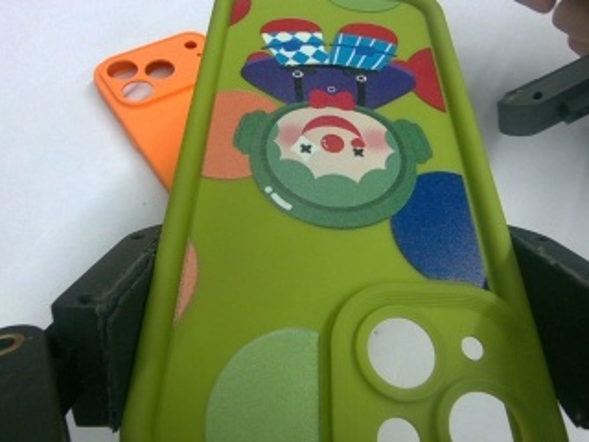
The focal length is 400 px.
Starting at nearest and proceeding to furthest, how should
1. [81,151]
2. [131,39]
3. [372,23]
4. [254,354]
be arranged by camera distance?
1. [254,354]
2. [372,23]
3. [81,151]
4. [131,39]

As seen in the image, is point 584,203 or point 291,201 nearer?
point 291,201

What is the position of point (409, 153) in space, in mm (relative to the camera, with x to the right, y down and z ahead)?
(26, -15, 89)

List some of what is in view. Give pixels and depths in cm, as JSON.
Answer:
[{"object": "green clown case", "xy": [311, 277], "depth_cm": 7.6}]

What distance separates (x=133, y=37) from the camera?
25.6cm

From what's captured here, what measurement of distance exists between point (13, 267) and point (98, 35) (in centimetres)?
15.9

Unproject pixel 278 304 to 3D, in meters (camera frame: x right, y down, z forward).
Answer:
(-0.003, 0.015, 0.074)

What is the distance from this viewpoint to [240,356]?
0.228 feet

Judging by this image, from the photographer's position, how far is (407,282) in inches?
2.94

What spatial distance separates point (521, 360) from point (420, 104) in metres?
0.060

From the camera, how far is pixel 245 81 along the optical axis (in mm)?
98

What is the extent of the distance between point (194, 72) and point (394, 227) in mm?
188

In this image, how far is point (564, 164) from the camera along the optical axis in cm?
24.4

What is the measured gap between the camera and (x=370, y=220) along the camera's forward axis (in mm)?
81

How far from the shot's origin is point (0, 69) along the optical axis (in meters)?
0.231

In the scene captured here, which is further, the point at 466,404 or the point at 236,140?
the point at 466,404

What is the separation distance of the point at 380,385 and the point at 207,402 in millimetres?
29

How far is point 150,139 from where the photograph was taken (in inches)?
8.04
